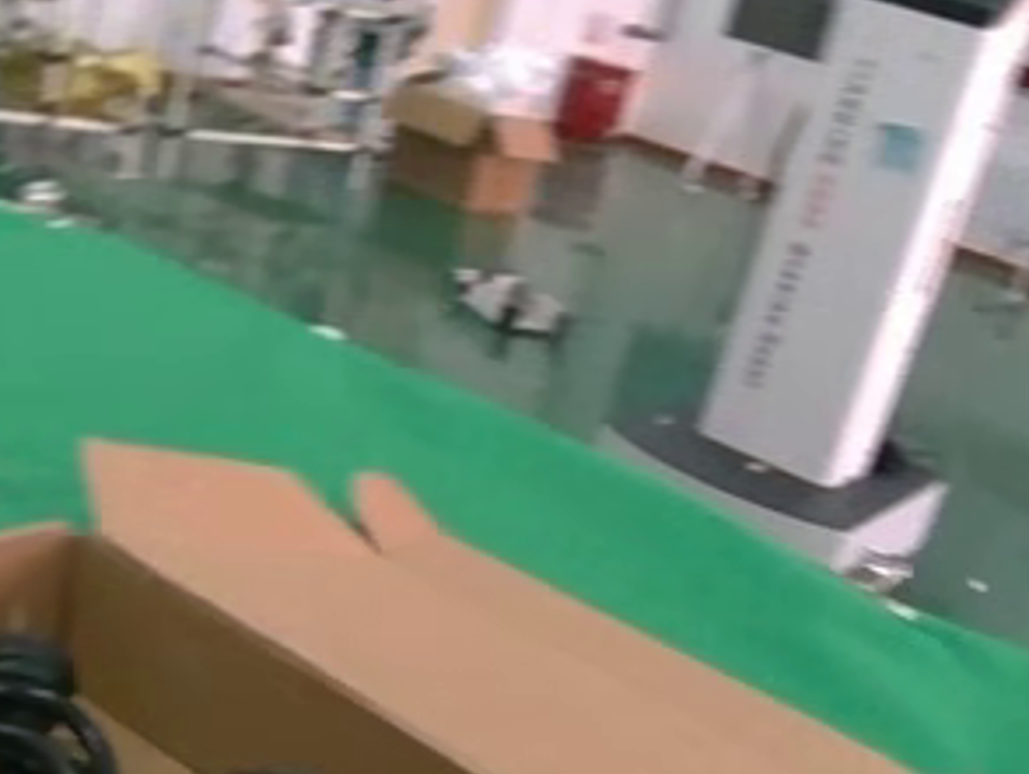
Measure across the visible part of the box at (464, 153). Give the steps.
True span ≈ 60.5 cm
Opposite edges: (395, 131), (538, 178)
Span in pixels = √((538 − 395)² + (178 − 131)²) = 151 px
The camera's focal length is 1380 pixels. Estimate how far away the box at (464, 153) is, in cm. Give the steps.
Distance from the camera = focal length × true span ÷ span in pixels = 1380 × 60.5 ÷ 151 = 552.9 cm
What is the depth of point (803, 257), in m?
2.435
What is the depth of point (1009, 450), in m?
4.155
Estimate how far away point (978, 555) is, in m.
3.249
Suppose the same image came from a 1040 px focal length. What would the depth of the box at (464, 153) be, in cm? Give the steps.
Distance from the camera = focal length × true span ÷ span in pixels = 1040 × 60.5 ÷ 151 = 416.7 cm
